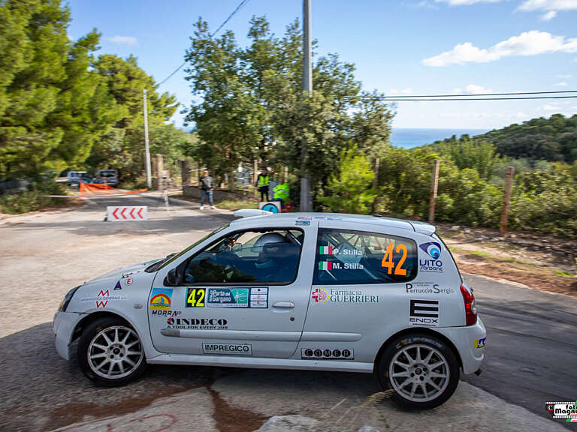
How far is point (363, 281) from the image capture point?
149 inches

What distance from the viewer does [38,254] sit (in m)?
10.1

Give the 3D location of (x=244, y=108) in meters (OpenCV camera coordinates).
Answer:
(-1.99, -4.87, 19.22)

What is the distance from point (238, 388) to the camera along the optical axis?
3979 millimetres

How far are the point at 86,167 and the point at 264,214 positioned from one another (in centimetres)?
3940

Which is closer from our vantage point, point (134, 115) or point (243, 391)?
point (243, 391)

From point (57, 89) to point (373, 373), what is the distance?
20.6 m

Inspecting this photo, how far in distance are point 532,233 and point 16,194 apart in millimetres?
20273

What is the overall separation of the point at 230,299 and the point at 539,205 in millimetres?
10347

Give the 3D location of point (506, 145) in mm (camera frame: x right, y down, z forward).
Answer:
(13081, -4225, 25562)

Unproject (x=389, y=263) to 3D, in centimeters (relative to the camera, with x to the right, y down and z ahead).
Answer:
(91, 43, 382)

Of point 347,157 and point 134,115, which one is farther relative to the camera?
point 134,115

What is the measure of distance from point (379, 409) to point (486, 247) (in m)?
8.10

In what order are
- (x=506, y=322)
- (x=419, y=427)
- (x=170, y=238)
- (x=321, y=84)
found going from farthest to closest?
(x=321, y=84), (x=170, y=238), (x=506, y=322), (x=419, y=427)

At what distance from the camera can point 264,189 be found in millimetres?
18266

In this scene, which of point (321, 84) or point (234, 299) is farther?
point (321, 84)

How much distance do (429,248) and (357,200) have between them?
347 inches

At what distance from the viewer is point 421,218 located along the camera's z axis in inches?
526

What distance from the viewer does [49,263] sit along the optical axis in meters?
9.15

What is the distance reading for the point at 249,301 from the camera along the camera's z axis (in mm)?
3838

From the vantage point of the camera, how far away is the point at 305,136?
500 inches

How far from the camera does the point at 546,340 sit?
17.1ft

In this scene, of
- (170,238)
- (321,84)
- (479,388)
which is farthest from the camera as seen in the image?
(321,84)
